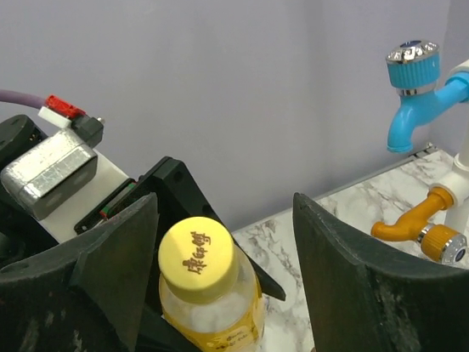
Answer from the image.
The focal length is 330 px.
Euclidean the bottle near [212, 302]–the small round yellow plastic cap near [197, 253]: 2.1 cm
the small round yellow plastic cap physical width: 2.8 cm
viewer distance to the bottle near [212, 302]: 12.8 cm
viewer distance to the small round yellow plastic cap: 12.3 cm
